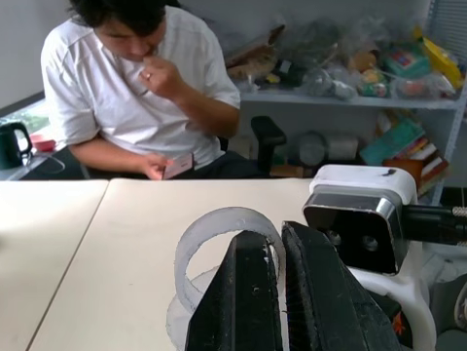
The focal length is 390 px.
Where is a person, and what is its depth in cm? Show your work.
Position in the image: (133, 80)
Endpoints: (43, 77), (226, 73)
Apparent span = sqrt((226 - 43)^2 + (77 - 73)^2) = 183 px
Actual span: about 47.1 cm
Depth = focal length * actual span / apparent span = 390 * 47.1 / 183 = 100.4 cm
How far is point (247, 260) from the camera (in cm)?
7.8
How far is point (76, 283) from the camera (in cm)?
44.3
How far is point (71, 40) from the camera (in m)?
0.90
